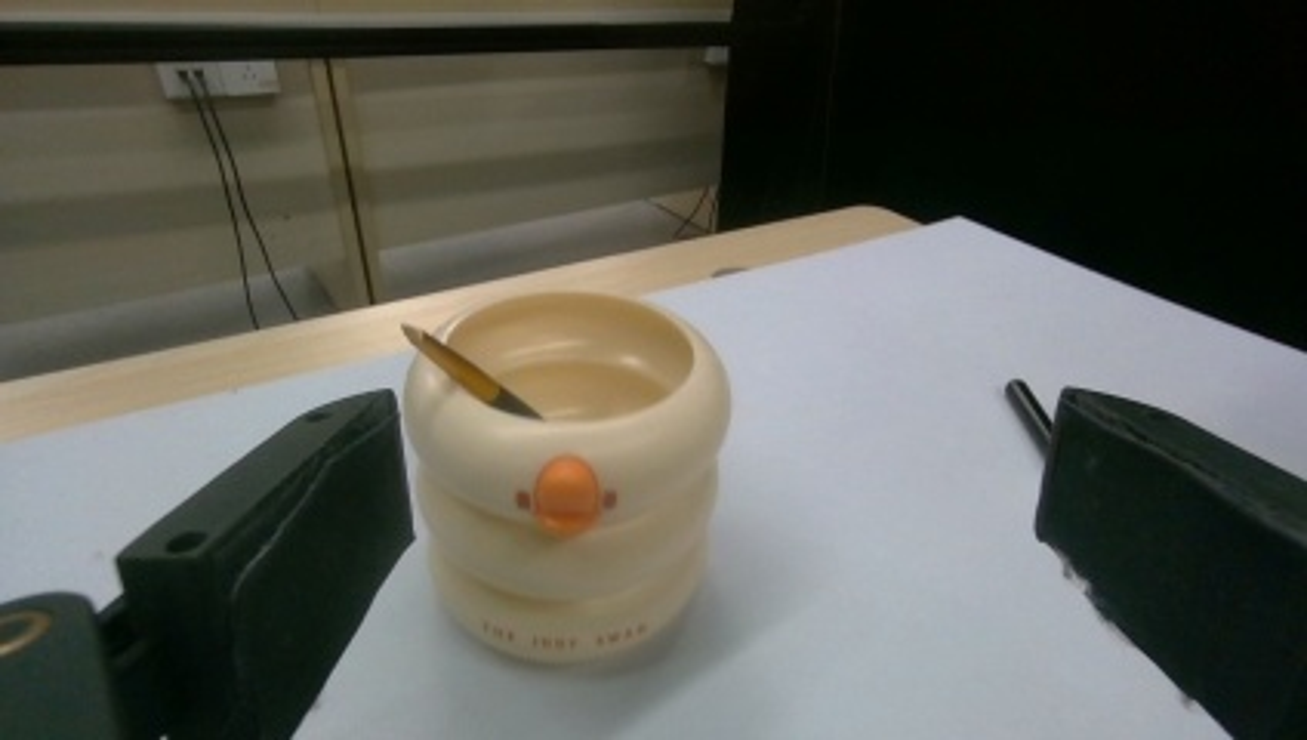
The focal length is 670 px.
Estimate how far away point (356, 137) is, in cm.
131.0
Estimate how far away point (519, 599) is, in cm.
20.6
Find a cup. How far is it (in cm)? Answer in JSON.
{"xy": [565, 497], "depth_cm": 17.2}
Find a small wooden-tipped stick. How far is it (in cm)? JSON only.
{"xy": [470, 377], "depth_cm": 18.8}
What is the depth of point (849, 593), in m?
0.259
